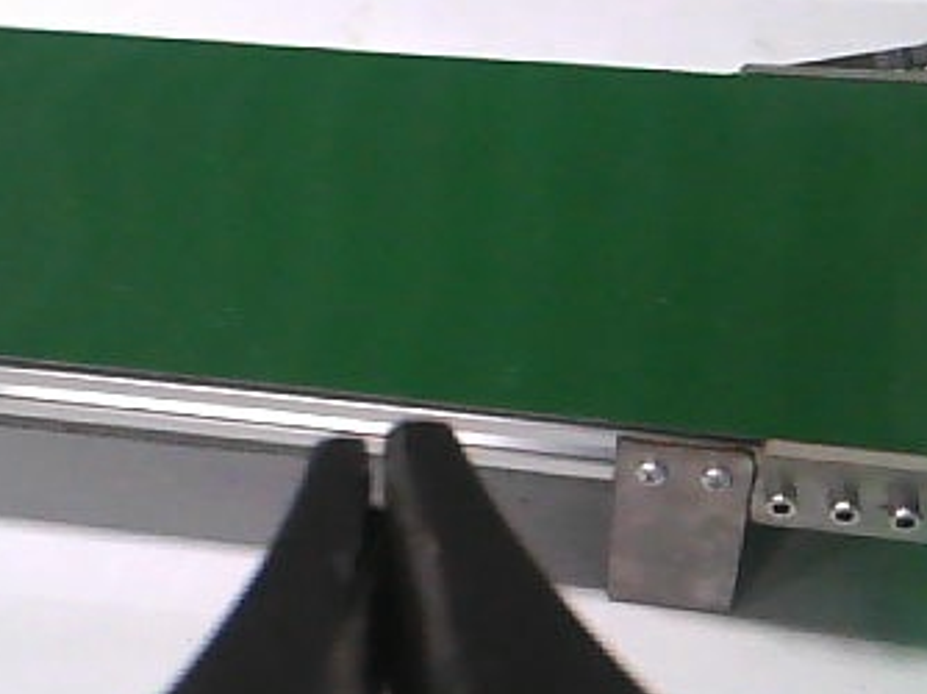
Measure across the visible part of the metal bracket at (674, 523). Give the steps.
True size: about 3.3 cm
Edge pixels: (613, 519), (746, 529)
Size in the image = sqrt((746 - 613)^2 + (529 - 519)^2) = 133 px
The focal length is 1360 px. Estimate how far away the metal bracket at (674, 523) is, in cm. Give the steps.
Depth = focal length * true size / size in the image = 1360 * 3.3 / 133 = 33.7 cm
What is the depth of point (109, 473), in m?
0.427
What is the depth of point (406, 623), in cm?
8.6
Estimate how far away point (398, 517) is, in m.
0.095
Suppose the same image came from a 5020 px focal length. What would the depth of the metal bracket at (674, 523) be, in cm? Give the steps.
Depth = focal length * true size / size in the image = 5020 * 3.3 / 133 = 124.6 cm
